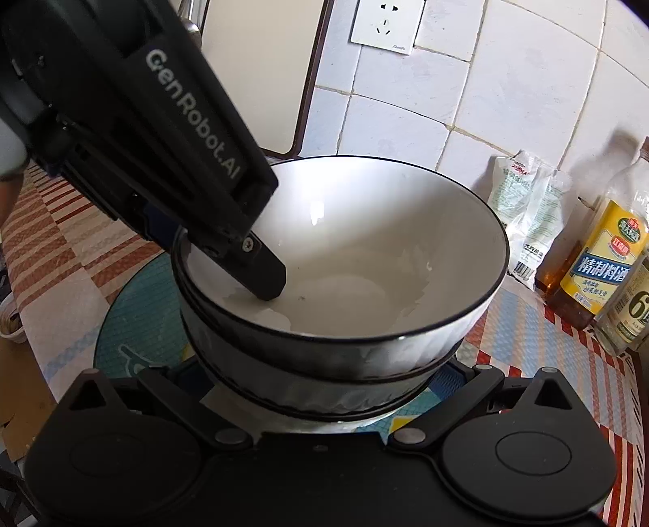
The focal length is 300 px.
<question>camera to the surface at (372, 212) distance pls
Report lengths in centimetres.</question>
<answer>~14.2 centimetres.</answer>
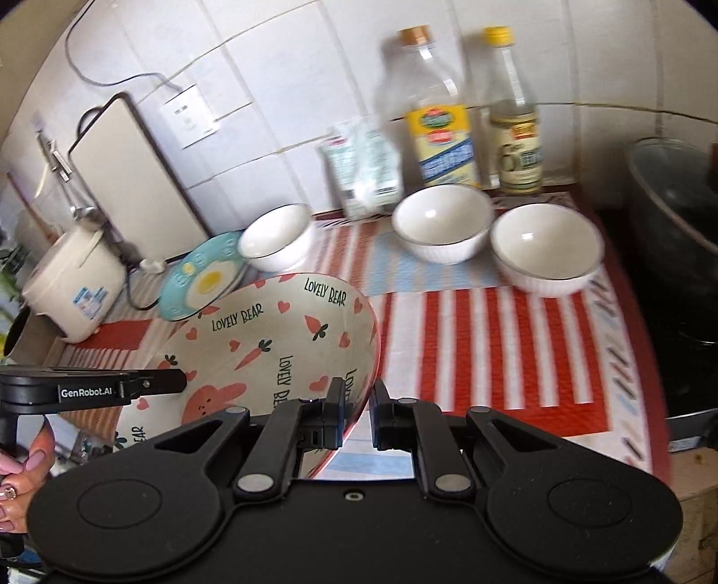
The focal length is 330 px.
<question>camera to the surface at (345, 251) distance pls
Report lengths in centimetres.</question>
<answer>~47.1 centimetres.</answer>
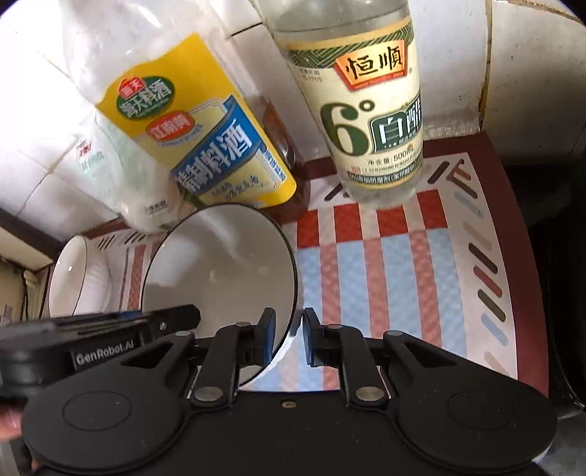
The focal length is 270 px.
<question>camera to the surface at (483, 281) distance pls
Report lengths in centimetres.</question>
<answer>~15.0 centimetres.</answer>
